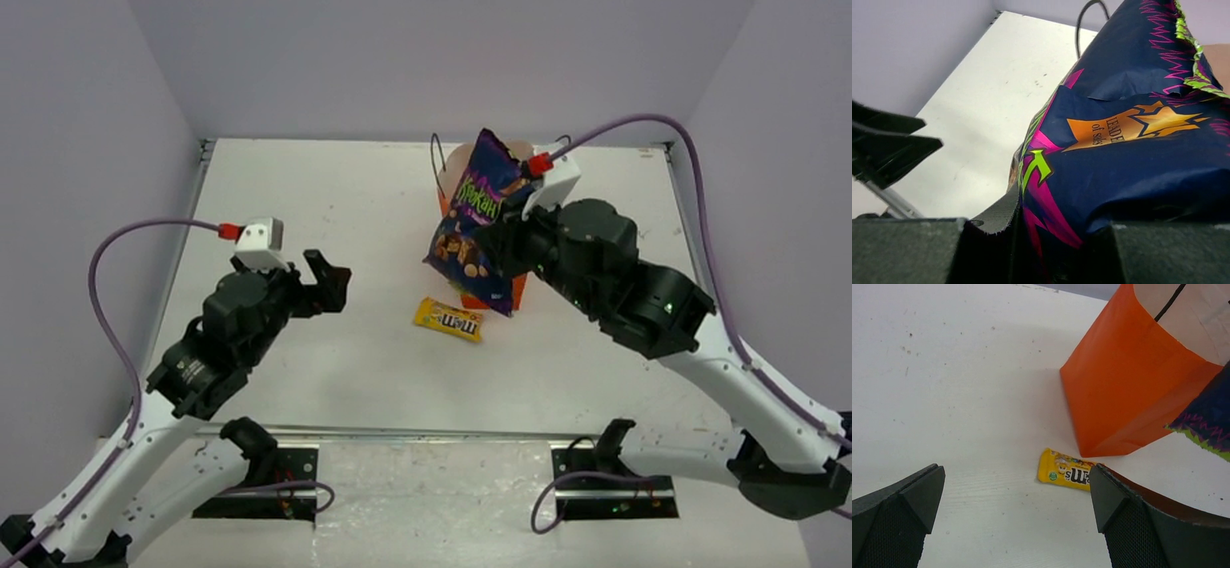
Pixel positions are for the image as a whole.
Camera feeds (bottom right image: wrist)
Input: Give the horizontal offset in the image from the fingertips to the paper bag at (x=1127, y=381). Give it in mm. No need to be exact.
Output: Right by 142 millimeters
Input: How much approach distance remains between the fingertips and the paper bag at (x=1127, y=381), in mm? No need to be exact.
Output: 200 millimeters
